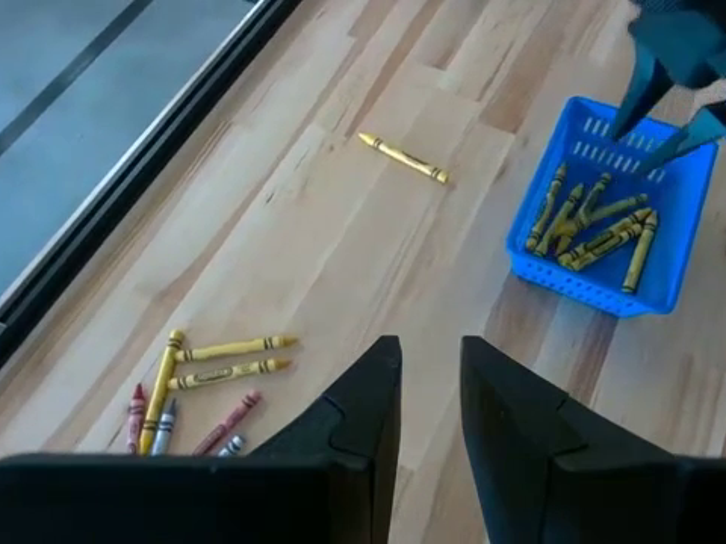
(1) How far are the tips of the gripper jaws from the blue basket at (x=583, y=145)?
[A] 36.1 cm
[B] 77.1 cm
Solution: [A] 36.1 cm
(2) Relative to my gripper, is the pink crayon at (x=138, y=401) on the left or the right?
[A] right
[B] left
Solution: [B] left
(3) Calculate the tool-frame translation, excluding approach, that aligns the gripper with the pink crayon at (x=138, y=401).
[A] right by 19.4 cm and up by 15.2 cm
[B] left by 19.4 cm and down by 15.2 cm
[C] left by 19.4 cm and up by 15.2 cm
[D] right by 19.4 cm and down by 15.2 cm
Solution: [B] left by 19.4 cm and down by 15.2 cm
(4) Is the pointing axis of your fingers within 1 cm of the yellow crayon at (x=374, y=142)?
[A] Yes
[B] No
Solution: [B] No
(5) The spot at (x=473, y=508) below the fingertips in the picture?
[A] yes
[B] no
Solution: [A] yes
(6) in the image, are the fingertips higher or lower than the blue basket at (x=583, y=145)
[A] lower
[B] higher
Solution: [A] lower
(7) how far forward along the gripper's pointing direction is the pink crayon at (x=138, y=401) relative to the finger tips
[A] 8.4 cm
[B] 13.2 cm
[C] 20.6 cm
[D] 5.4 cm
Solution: [C] 20.6 cm
